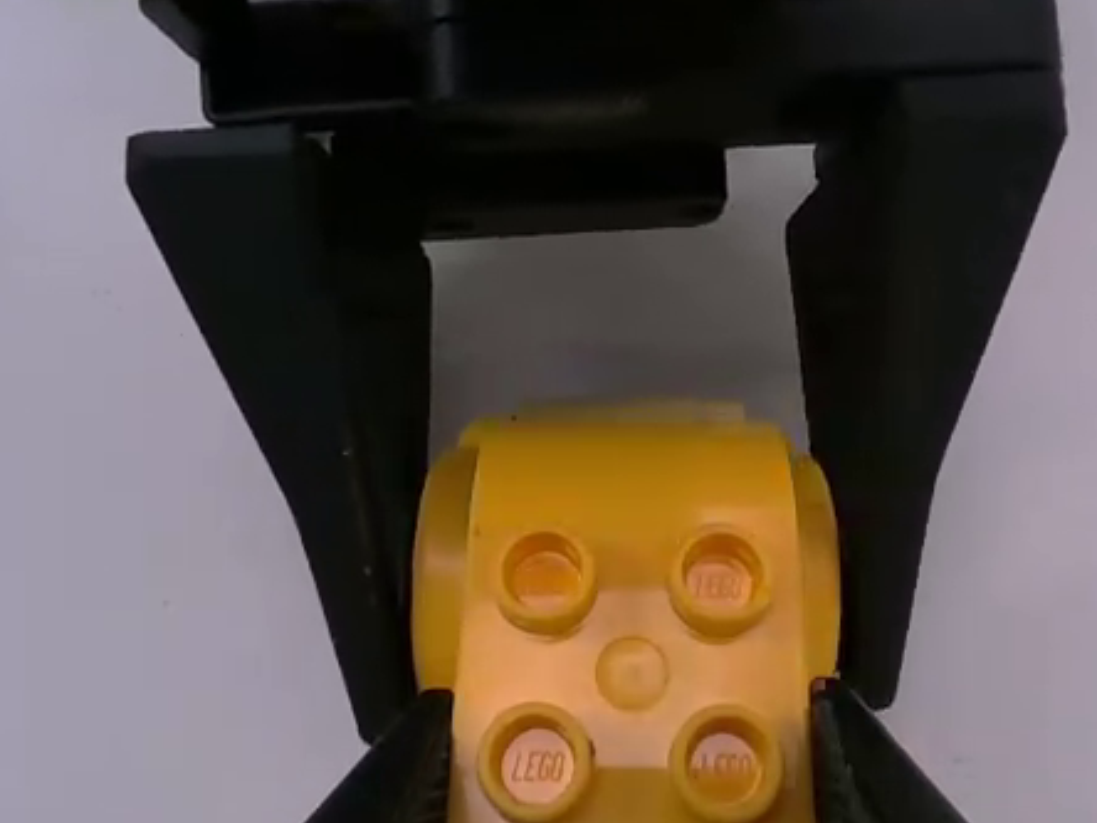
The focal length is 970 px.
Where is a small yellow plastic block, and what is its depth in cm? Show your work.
Position in the image: (626, 564)
Endpoints: (423, 684), (806, 684)
Size in pixels = 806 − 423 = 383 px
Physical size ≈ 3.8 cm
Depth = focal length × physical size / size in pixels = 970 × 3.8 / 383 = 9.6 cm
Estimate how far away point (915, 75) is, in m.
0.102
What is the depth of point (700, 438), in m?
0.102
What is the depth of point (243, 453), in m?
0.166
